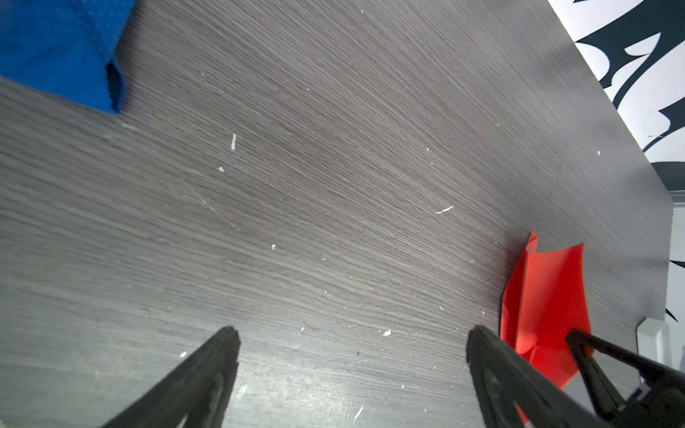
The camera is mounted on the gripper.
Is the red paper at column 543, row 299 found on the right side of the jaws from the camera's view? Return a boolean.
True
